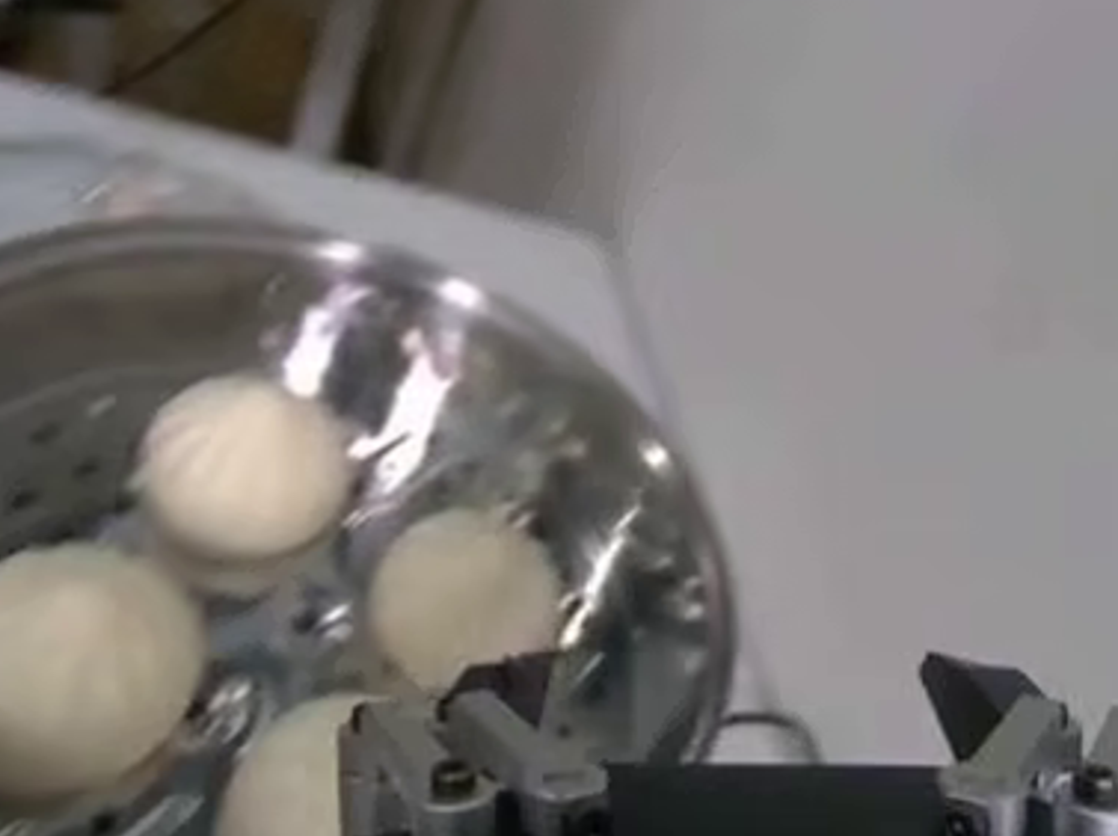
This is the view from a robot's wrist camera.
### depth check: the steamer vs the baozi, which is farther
the steamer

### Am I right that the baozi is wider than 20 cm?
nope

